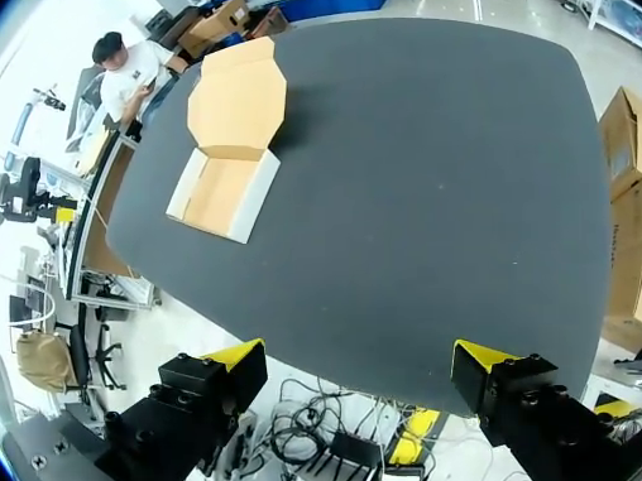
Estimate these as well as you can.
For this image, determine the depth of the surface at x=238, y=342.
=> around 1221 mm
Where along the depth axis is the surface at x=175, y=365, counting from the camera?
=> around 75 mm
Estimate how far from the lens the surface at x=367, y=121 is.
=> around 372 mm
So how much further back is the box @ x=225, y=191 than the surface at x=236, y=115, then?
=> around 61 mm
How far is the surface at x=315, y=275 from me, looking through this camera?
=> around 339 mm
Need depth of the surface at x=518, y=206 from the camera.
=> around 257 mm
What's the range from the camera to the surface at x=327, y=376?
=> around 299 mm
